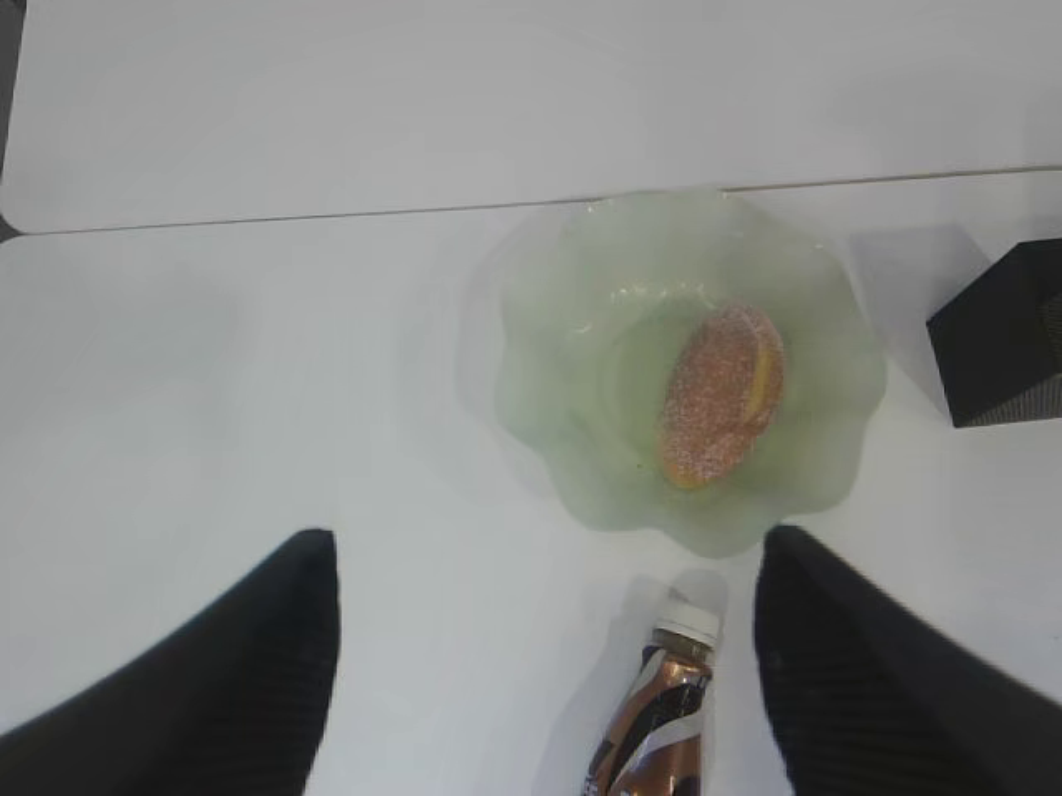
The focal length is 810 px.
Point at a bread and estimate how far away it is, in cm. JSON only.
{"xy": [724, 388], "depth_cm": 44.5}
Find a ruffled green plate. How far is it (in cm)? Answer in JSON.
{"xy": [603, 307], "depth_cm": 51.9}
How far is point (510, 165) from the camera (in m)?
0.565
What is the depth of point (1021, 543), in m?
0.480
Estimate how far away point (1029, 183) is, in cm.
55.7
